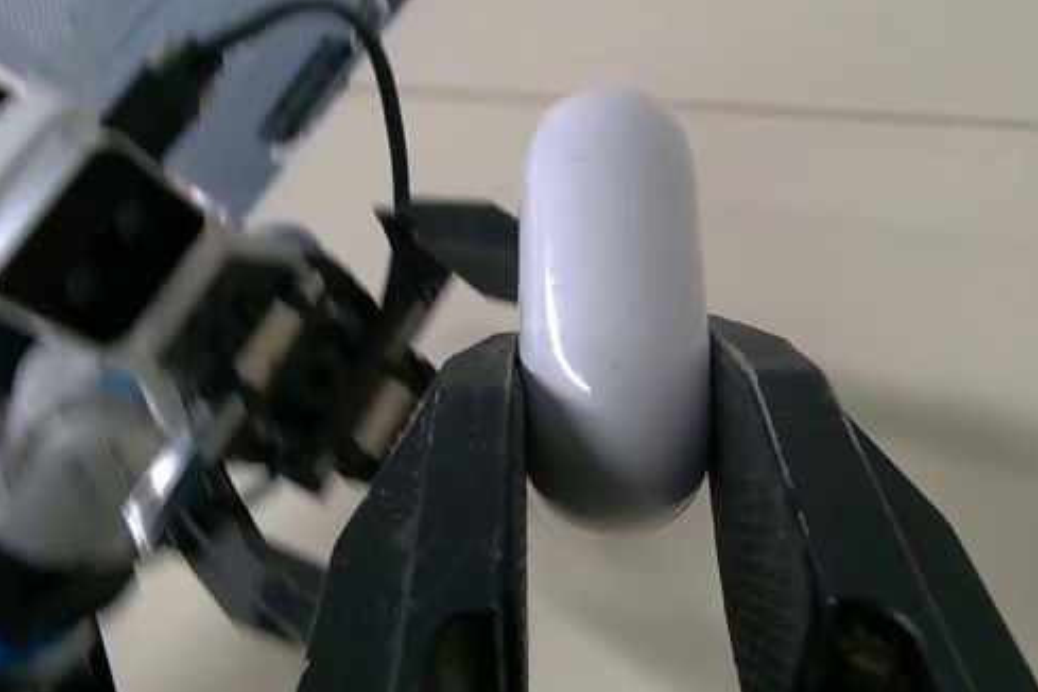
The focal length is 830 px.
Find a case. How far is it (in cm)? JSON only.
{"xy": [610, 287], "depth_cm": 8.7}
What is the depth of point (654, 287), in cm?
8.8
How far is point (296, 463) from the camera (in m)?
0.196
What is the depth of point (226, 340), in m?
0.190
